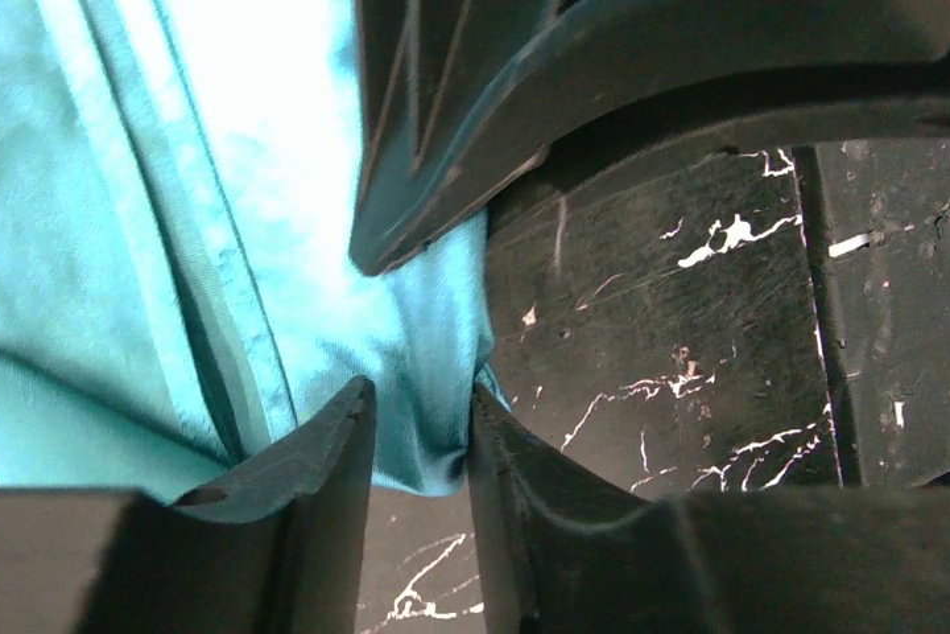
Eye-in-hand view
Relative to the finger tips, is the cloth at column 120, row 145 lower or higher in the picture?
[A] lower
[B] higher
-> [B] higher
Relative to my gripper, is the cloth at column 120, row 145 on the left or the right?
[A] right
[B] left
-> [B] left
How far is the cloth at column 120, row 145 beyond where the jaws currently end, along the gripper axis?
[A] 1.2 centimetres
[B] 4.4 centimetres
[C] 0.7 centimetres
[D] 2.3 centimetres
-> [B] 4.4 centimetres
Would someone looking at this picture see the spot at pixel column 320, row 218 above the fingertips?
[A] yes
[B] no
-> [A] yes
